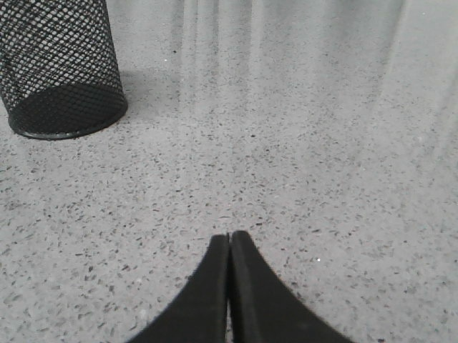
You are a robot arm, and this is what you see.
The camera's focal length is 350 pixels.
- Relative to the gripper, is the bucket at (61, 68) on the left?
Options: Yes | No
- Yes
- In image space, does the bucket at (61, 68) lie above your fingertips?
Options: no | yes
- yes
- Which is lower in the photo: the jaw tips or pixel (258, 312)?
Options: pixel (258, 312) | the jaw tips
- pixel (258, 312)
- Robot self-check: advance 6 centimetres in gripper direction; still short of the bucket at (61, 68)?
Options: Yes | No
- Yes
